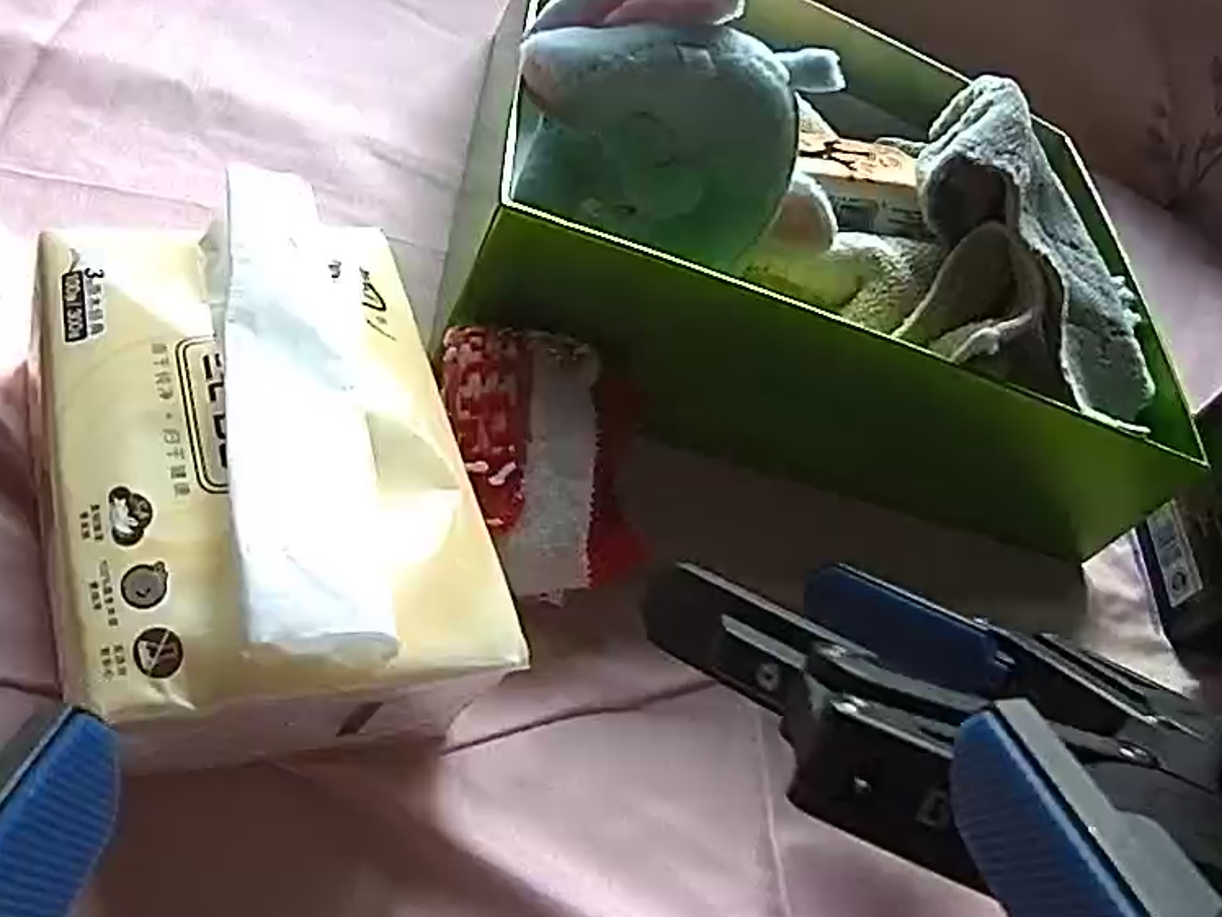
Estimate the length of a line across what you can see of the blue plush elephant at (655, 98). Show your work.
Actual span ≈ 8.7 cm
Endpoints: (523, 36), (795, 165)
Apparent span = √((795 - 523)² + (165 - 36)²) = 301 px
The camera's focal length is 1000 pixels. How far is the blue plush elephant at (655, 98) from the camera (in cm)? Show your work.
Distance = focal length × actual span / apparent span = 1000 × 8.7 / 301 = 28.9 cm
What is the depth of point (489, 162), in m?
0.286
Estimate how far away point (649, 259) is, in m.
0.252
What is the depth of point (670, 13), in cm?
26.6
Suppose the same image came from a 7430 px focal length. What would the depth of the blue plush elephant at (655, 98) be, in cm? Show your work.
Distance = focal length × actual span / apparent span = 7430 × 8.7 / 301 = 214.8 cm
